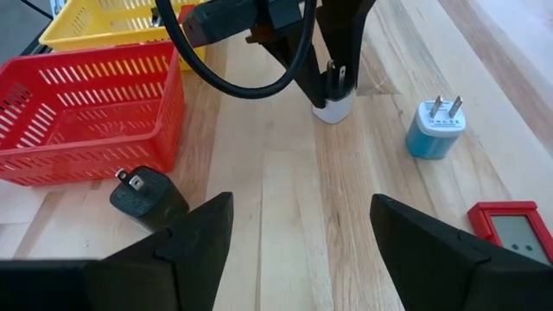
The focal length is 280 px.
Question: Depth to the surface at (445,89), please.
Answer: 26.2 cm

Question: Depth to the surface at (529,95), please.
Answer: 24.9 cm

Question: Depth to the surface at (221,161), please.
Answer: 23.3 cm

